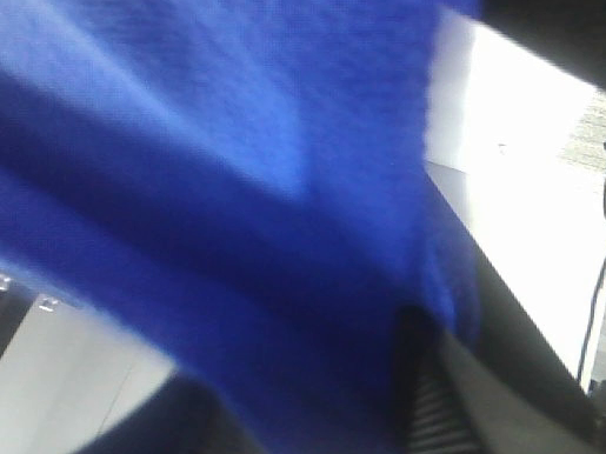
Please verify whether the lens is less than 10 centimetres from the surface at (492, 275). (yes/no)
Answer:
no
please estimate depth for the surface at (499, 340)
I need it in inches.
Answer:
8.8 inches
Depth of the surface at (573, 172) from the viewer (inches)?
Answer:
59.3 inches
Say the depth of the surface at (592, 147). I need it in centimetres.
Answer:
140.4 centimetres
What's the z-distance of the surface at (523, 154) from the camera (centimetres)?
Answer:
41.7 centimetres
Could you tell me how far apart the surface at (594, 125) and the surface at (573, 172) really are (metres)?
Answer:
0.198 metres
